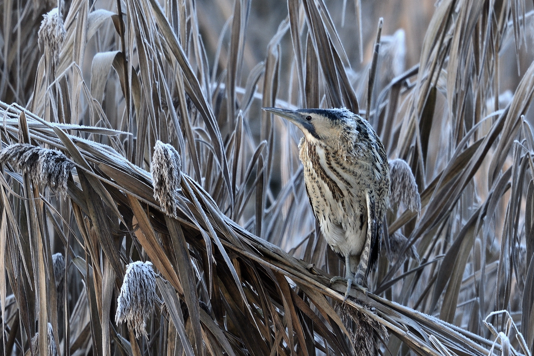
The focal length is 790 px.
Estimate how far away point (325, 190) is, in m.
1.61
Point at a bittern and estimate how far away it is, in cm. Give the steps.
Pixel: (345, 184)
Opposite edges: (325, 109), (364, 289)
Span in pixels = sqrt((364 - 325)^2 + (289 - 109)^2) = 184 px
Actual span ≈ 37.0 cm
Depth = focal length * actual span / span in pixels = 790 * 37.0 / 184 = 158.9 cm
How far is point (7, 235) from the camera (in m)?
1.30
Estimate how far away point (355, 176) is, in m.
1.58
